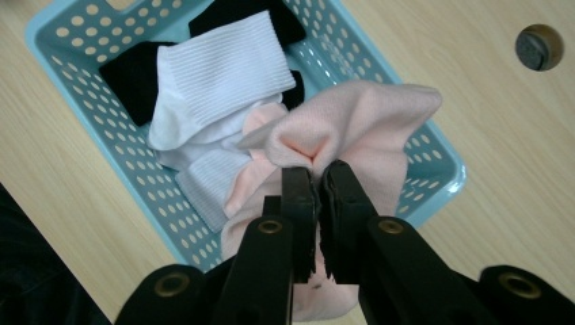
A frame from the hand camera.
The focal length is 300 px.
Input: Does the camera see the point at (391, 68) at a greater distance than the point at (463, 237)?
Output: No.
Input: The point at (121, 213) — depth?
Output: I'd estimate 296 mm.
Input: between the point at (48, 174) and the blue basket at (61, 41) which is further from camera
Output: The point at (48, 174) is the more distant one.
